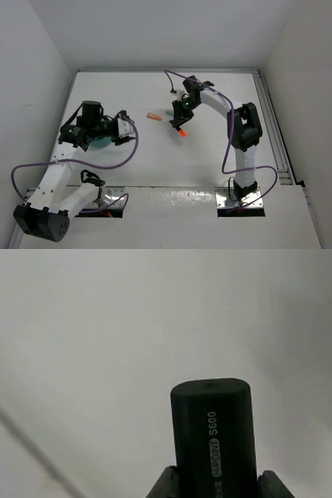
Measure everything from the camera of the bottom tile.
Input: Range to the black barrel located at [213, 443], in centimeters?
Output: 13.1 cm
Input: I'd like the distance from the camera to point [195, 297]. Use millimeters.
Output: 227 mm
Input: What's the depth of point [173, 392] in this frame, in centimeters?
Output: 13.5 cm
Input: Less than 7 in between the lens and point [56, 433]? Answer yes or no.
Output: No
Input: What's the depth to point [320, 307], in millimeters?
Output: 184 mm
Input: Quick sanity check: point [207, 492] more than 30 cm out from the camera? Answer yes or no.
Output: No
